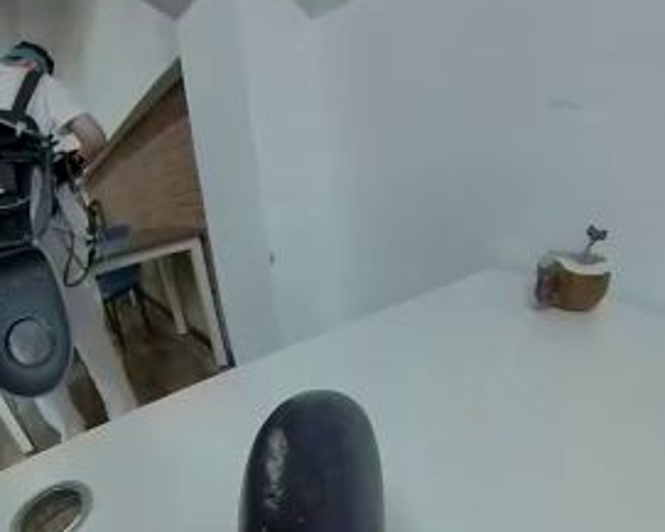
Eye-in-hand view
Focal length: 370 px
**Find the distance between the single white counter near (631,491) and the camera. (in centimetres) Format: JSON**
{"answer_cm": 17.8}

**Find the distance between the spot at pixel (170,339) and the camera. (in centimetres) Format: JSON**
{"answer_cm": 269.4}

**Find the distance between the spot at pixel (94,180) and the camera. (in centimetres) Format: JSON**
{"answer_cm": 452.5}

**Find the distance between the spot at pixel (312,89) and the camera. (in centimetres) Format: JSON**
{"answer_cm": 99.6}

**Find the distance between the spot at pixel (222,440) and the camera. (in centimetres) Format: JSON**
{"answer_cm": 26.2}

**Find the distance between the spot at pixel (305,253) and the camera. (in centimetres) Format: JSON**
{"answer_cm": 105.1}

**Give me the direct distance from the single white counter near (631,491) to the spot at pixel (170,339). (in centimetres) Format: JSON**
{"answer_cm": 293.6}

